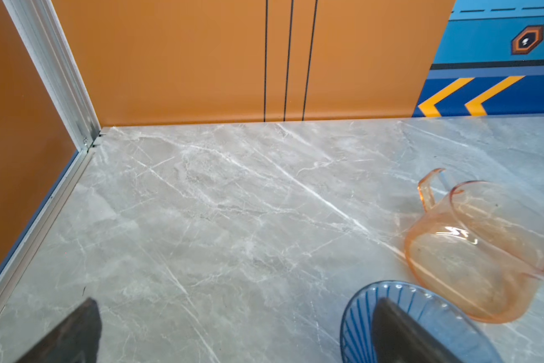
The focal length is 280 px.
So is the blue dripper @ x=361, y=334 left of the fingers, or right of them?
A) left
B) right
B) right

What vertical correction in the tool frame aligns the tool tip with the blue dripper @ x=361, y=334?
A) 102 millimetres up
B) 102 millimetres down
B) 102 millimetres down

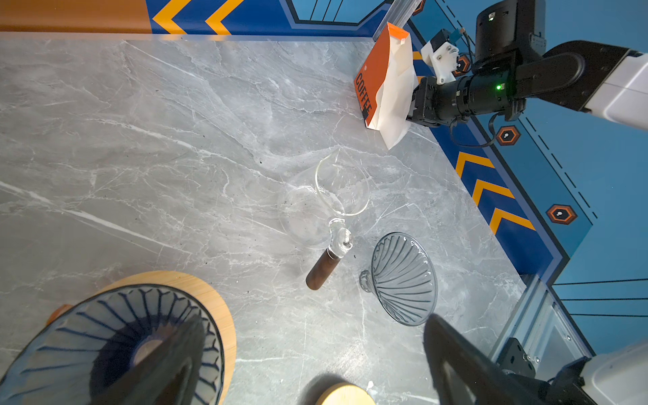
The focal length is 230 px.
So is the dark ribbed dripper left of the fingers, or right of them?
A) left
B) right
A) left

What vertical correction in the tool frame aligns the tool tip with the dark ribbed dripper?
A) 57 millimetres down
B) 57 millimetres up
A) 57 millimetres down

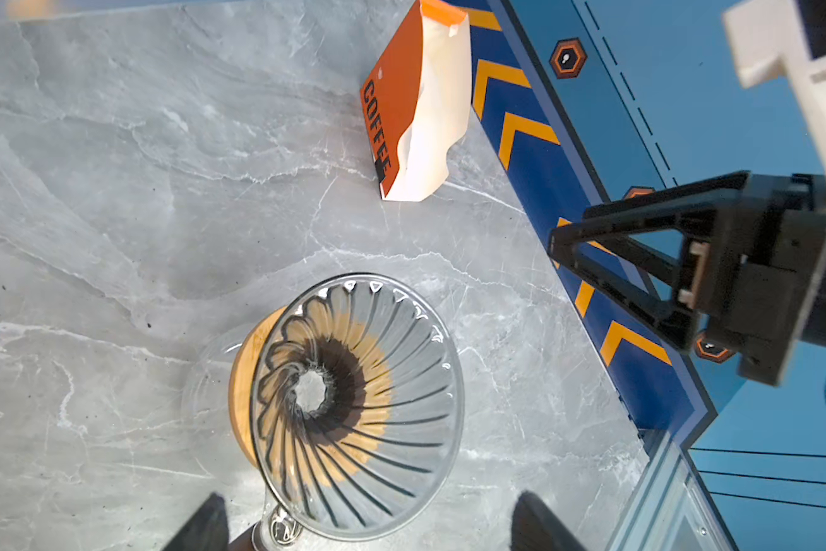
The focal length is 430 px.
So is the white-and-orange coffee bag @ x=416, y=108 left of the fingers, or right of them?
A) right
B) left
A) right

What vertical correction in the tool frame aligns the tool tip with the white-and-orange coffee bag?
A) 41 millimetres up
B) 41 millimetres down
A) 41 millimetres up

